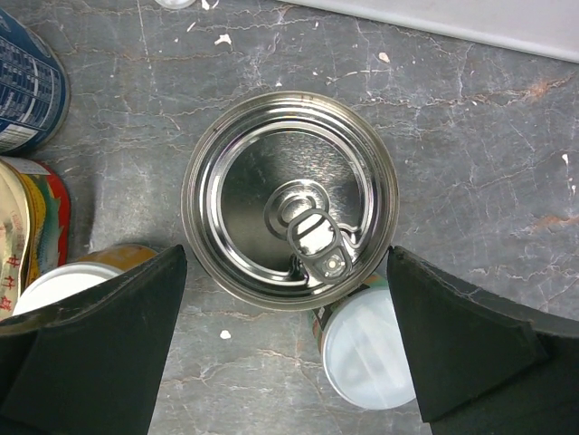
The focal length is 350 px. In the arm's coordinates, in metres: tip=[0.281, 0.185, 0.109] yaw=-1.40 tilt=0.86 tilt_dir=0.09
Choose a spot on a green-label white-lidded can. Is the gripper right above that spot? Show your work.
Green-label white-lidded can: at (365, 360)
Going straight down, the gripper lands at: (285, 258)
Gap right in the picture ≈ 0.047 m
Gap up in the picture ≈ -0.062 m
Picture right, in the arm's axes = (cos(yaw), sin(yaw)) = (cos(-1.40), sin(-1.40)) = (0.170, -0.985)
Picture up, in the arm's axes = (-sin(yaw), cos(yaw)) = (0.985, 0.170)
Move = gap right × picture right + gap up × picture up = 0.047 × (0.170, -0.985) + (-0.062) × (0.985, 0.170) = (-0.053, -0.057) m
New position = tip + move = (0.281, 0.185) + (-0.053, -0.057) = (0.228, 0.128) m
Distance to move = √((-0.053)² + (-0.057)²) = 0.078 m
Lined up (within 0.02 m)? 0.078 ≥ 0.02, so no
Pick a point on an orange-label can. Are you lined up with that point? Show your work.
Orange-label can: at (56, 285)
Going straight down, the gripper lands at: (285, 258)
Gap right in the picture ≈ -0.106 m
Gap up in the picture ≈ -0.015 m
Picture right, in the arm's axes = (cos(yaw), sin(yaw)) = (cos(-1.40), sin(-1.40)) = (0.170, -0.985)
Picture up, in the arm's axes = (-sin(yaw), cos(yaw)) = (0.985, 0.170)
Move = gap right × picture right + gap up × picture up = -0.106 × (0.170, -0.985) + (-0.015) × (0.985, 0.170) = (-0.033, 0.102) m
New position = tip + move = (0.281, 0.185) + (-0.033, 0.102) = (0.248, 0.287) m
Distance to move = √((-0.033)² + 0.102²) = 0.107 m
Lined up (within 0.02 m)? 0.107 ≥ 0.02, so no
